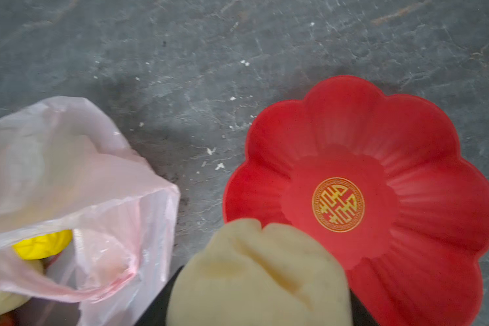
Query: Viewing this image upside down (turned, not mirrored), which side of the gold emblem is the yellow fruit @ 38,247 on, right or left?
Result: right
Query: Suppose a calibration error shifted a marker from the yellow fruit @ 38,247 to the gold emblem. In which direction is the shift, right or left?
Result: right
Query: If the screen darkens row by row starting at the bottom, which of the gold emblem or the yellow fruit @ 38,247 goes dark first?
Result: the yellow fruit
